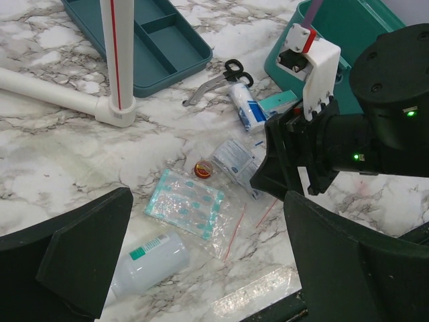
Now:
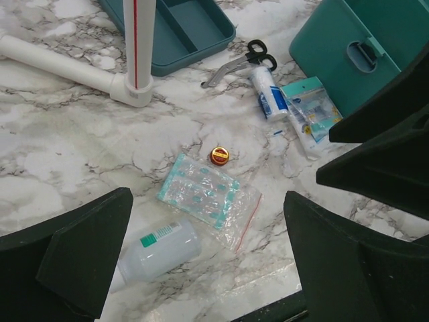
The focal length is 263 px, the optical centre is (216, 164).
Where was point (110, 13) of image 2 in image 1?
[93, 41]
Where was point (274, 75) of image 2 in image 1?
[251, 91]
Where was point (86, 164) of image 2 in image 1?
[74, 183]
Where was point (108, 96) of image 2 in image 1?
[93, 119]
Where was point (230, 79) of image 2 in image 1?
[210, 96]
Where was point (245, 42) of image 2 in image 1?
[222, 62]
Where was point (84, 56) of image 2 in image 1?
[69, 82]
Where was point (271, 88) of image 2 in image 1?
[248, 102]
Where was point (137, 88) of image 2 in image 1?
[121, 109]
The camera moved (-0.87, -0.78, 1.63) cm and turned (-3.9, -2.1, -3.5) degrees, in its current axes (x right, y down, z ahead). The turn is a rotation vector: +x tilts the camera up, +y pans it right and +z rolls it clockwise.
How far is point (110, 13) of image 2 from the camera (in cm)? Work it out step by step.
Match in image 1: (93, 41)
Lens distortion: small
Corrected for the turn = (93, 41) rotated by (3.9, 2.1, 3.5) degrees = (109, 13)
Shift in x = 109 - 110 = -1 px, too small to triangulate
Depth by eye ≈ 36.0 cm
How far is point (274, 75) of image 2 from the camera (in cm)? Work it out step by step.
Match in image 1: (251, 91)
Lens distortion: small
Corrected for the turn = (251, 91) rotated by (3.9, 2.1, 3.5) degrees = (267, 73)
Shift in x = 267 - 274 = -7 px, too small to triangulate
Depth by eye ≈ 43.5 cm
